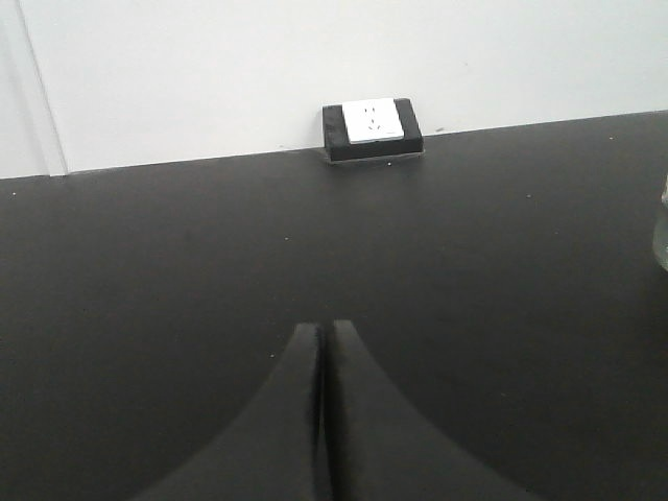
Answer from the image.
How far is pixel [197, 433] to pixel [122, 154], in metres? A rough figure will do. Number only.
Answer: 0.63
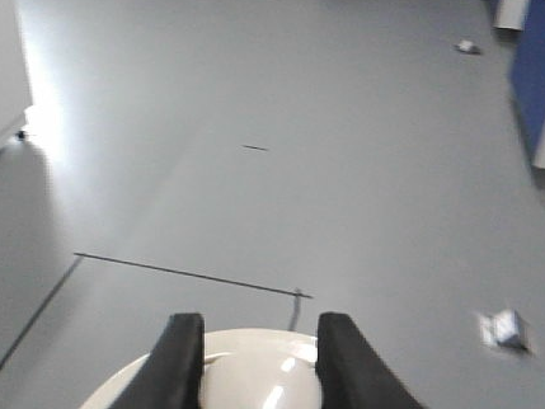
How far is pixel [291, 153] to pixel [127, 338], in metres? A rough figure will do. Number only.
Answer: 1.03
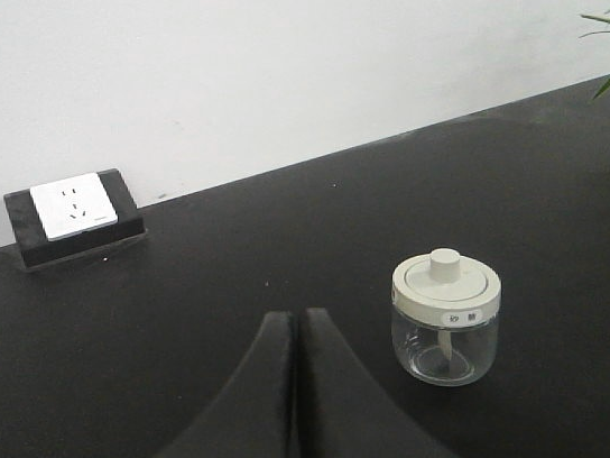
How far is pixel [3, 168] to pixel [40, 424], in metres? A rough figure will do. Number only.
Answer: 0.39
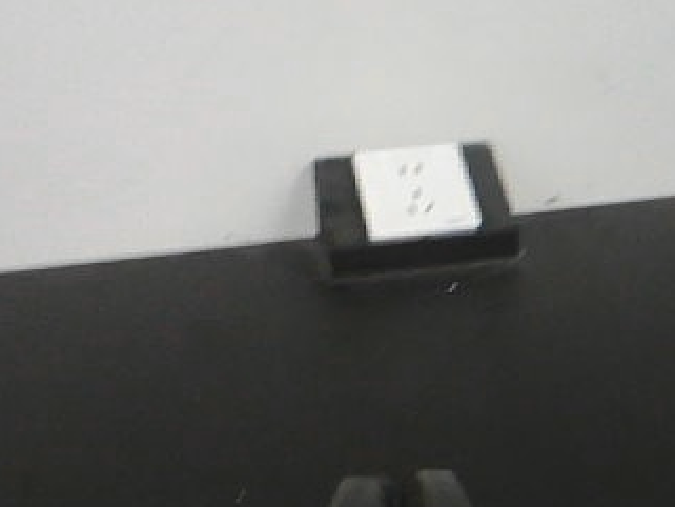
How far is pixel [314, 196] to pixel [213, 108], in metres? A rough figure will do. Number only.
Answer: 0.11
